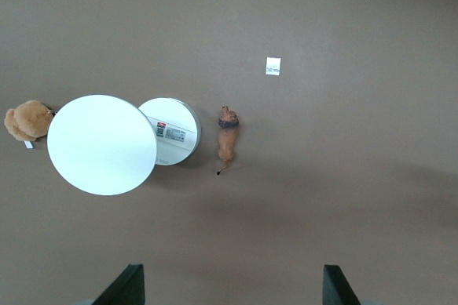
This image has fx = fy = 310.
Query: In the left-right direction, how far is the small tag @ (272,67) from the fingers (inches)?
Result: right: 1.7
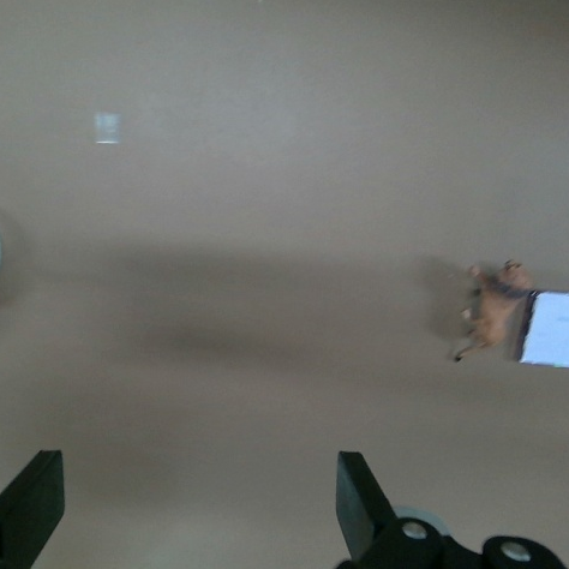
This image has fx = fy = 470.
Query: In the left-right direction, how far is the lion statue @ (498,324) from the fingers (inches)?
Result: right: 11.6
